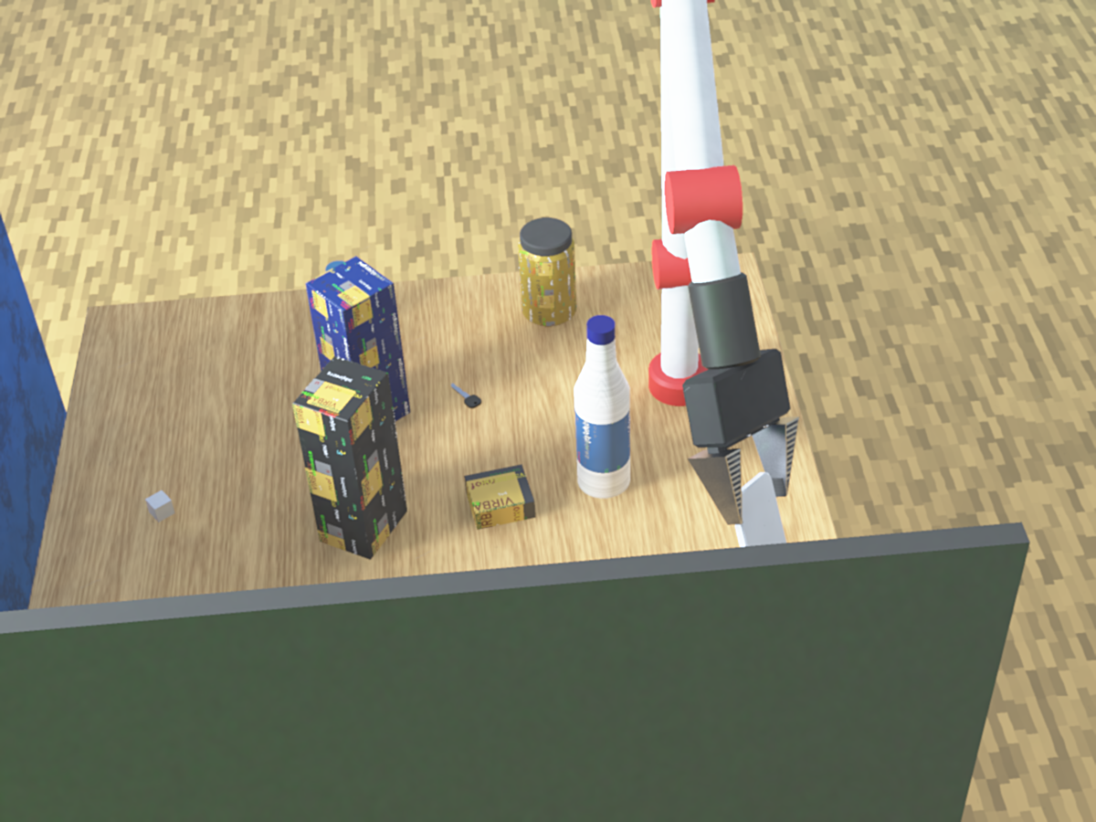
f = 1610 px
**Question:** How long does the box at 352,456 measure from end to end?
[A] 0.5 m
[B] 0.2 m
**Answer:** B

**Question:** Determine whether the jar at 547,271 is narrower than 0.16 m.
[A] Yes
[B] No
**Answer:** A

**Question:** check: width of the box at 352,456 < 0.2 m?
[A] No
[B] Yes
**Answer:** B

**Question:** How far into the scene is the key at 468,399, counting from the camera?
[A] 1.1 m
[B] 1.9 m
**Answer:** B

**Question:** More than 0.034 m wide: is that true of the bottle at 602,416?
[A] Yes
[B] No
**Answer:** A

